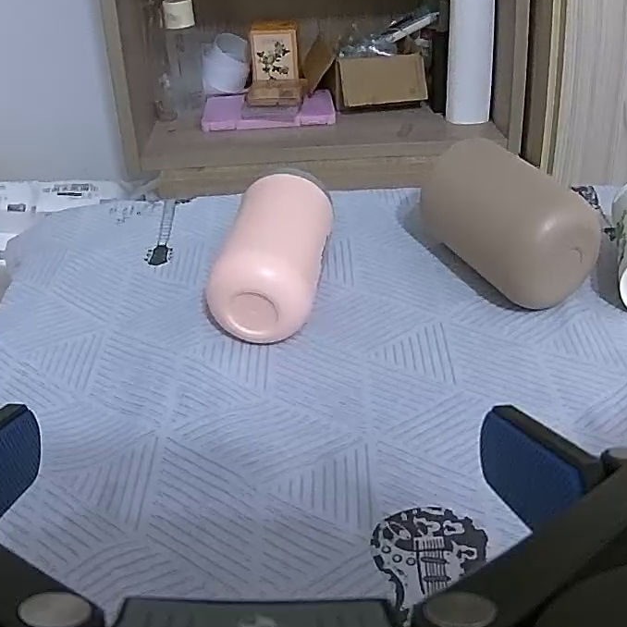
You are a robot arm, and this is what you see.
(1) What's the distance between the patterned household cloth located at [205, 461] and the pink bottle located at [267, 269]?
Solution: 10.4 cm
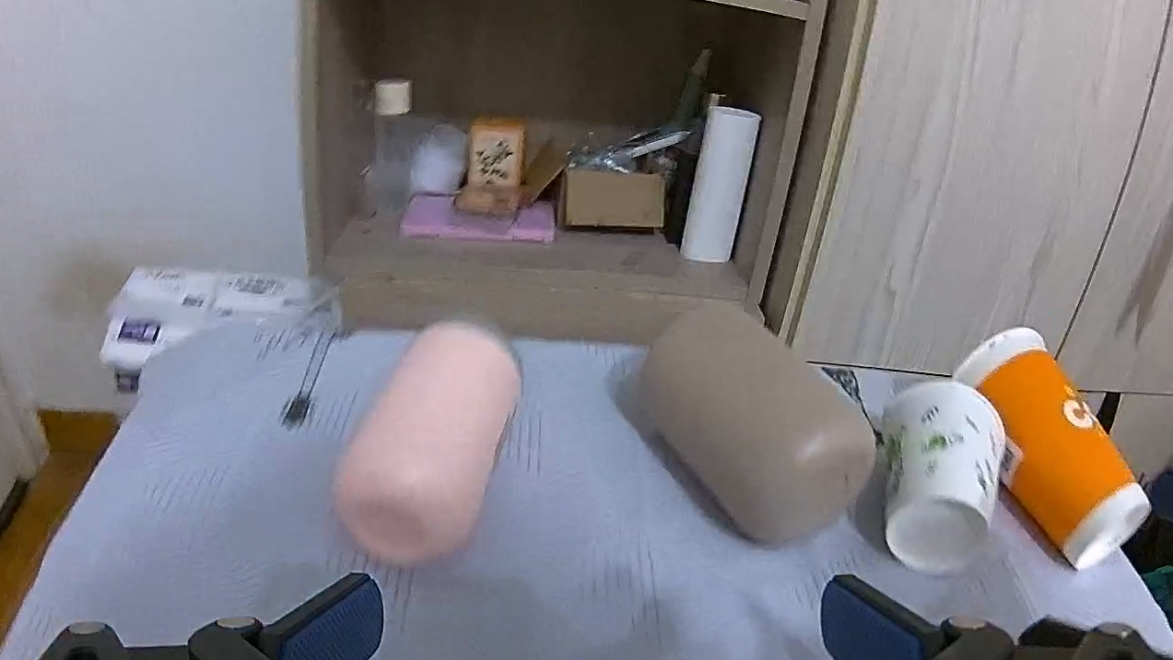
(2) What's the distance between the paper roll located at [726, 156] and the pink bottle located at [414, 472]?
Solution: 56.9 cm
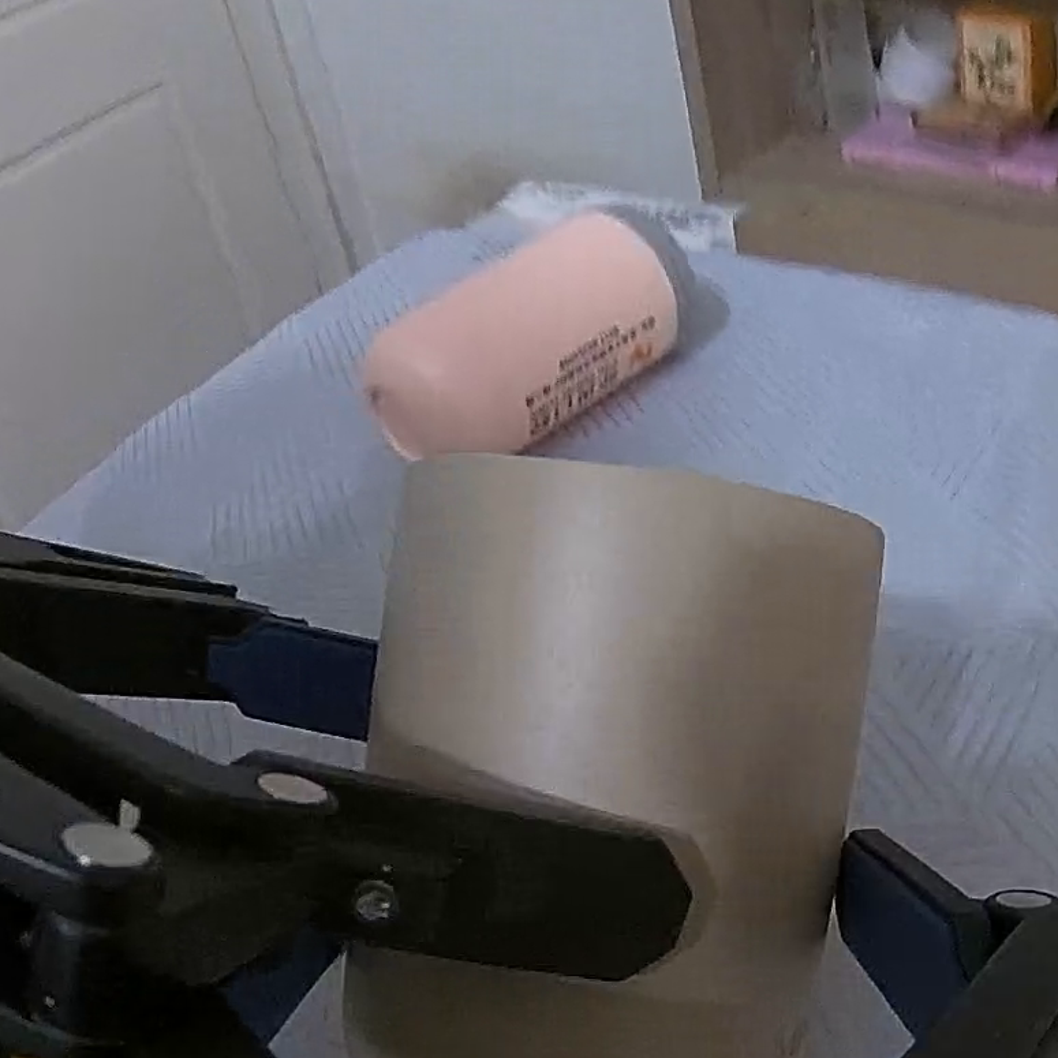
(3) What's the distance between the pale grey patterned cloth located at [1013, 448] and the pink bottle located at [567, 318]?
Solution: 14.8 cm
